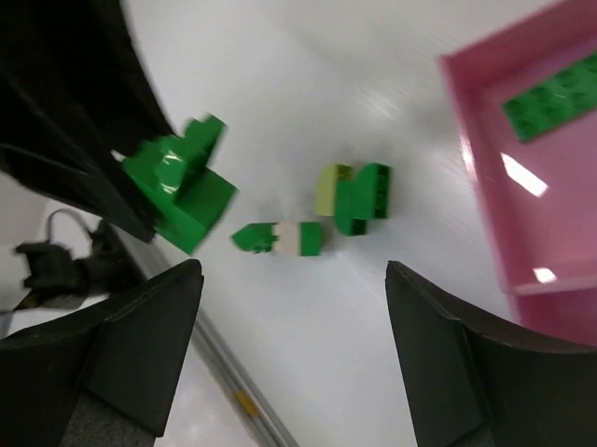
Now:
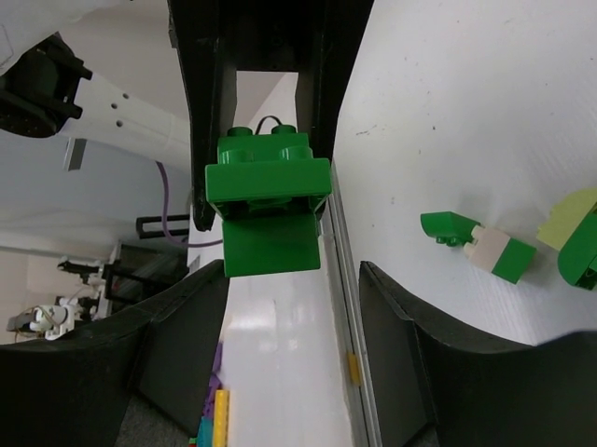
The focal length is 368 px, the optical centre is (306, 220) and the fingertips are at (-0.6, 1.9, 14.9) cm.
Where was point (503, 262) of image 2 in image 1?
[304, 243]
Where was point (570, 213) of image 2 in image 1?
[326, 186]
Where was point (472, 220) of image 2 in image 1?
[269, 222]
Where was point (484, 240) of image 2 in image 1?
[283, 233]
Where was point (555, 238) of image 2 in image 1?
[327, 208]
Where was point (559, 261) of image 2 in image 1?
[336, 223]
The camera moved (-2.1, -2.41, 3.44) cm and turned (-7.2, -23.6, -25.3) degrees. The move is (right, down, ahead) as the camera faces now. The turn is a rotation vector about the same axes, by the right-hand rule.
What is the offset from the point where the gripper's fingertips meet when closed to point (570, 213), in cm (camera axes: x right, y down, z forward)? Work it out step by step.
Match in image 1: (326, 186)
Lens distortion: too large to triangulate
Depth by eye ~ 24.9 cm
Right of the camera ~ 18.1 cm
Down from the camera ~ -0.5 cm
Offset = (right, down, depth) - fingertips = (18.1, -0.5, 24.9) - (-0.6, 1.9, 14.9) = (18.7, -2.4, 10.0) cm
Between the fingers? no
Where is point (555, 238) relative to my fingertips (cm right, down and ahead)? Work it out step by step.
Match in image 1: (327, 208)
Lens distortion: too large to triangulate
Depth by eye ~ 25.3 cm
Right of the camera ~ 17.4 cm
Down from the camera ~ 1.3 cm
Offset = (right, down, depth) - fingertips = (17.4, 1.3, 25.3) - (-0.6, 1.9, 14.9) = (18.0, -0.6, 10.4) cm
Between the fingers? no
